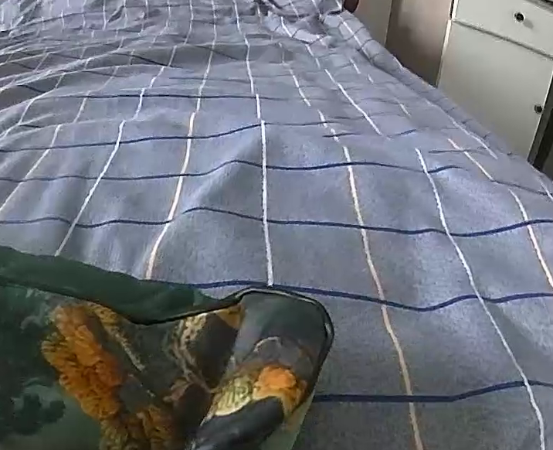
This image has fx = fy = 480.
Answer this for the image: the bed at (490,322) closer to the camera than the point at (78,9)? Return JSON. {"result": true}
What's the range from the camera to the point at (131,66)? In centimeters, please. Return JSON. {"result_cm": 53.7}
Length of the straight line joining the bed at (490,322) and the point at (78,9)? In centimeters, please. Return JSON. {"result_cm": 114.0}
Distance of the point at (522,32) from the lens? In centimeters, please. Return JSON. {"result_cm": 126.0}
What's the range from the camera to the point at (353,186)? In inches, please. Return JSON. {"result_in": 10.7}
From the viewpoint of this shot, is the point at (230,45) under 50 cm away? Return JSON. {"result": false}
